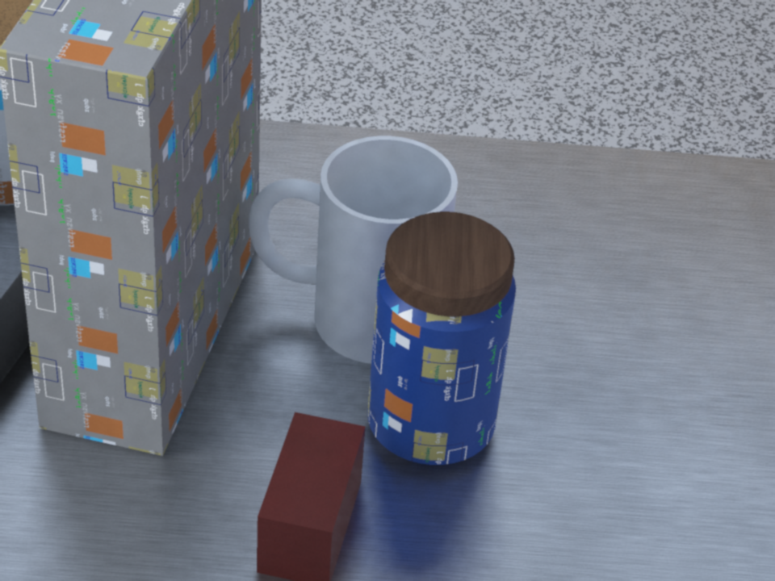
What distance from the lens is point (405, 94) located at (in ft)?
6.792

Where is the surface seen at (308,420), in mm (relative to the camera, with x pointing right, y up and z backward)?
(-37, -60, -817)

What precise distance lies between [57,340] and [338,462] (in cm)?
14.1

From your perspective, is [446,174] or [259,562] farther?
[446,174]

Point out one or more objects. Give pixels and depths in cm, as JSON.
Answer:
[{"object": "jar", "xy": [441, 337], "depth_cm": 78.8}]

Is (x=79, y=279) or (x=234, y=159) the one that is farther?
(x=234, y=159)

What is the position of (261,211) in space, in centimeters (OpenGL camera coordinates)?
(-6.3, 4.0, -88.4)

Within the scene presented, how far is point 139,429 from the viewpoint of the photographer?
0.838 meters

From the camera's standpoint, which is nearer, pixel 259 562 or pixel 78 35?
pixel 78 35

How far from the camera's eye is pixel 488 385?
2.697 ft

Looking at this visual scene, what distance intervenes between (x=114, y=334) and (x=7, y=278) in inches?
6.16

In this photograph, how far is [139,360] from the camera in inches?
31.70

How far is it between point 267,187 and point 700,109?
1291 mm

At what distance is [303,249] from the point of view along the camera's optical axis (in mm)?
962

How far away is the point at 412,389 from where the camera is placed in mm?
814

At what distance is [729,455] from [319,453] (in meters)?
0.211

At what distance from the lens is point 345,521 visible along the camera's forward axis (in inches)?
31.85

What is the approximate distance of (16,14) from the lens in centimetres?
92.9
